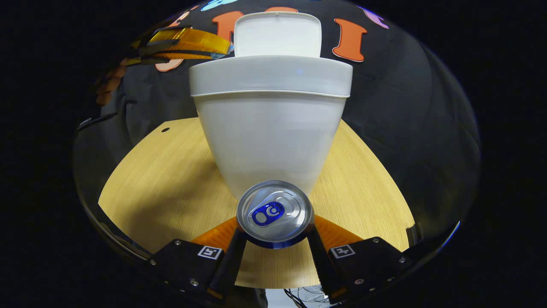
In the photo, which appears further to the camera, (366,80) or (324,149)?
(366,80)

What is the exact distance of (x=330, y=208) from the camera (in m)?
0.224

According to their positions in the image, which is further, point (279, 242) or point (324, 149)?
point (324, 149)

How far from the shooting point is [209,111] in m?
0.126

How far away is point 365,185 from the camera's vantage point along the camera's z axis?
0.895ft

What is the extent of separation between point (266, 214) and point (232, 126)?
102mm

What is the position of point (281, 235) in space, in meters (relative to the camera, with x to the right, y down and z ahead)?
(0.006, 0.074, 0.096)

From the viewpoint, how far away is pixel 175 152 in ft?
1.073

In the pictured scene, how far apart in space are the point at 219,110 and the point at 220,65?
0.174ft

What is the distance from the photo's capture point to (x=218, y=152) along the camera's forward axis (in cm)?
16.7

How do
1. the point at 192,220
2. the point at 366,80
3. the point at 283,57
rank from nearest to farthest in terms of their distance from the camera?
the point at 283,57, the point at 192,220, the point at 366,80

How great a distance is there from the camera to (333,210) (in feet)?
0.727

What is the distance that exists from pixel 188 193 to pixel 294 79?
280 mm

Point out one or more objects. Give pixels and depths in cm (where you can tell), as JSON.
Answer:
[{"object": "pop can", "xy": [275, 213], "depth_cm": 10.7}, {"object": "lid", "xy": [278, 31]}, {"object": "bin", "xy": [270, 128], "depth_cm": 13.4}, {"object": "desk", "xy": [163, 183], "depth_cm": 23.6}]

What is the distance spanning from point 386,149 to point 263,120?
733mm

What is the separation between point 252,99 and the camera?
0.374ft

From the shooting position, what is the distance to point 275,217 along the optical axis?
4.12 inches

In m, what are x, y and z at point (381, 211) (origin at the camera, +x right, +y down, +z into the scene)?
(0.234, 0.133, 0.207)
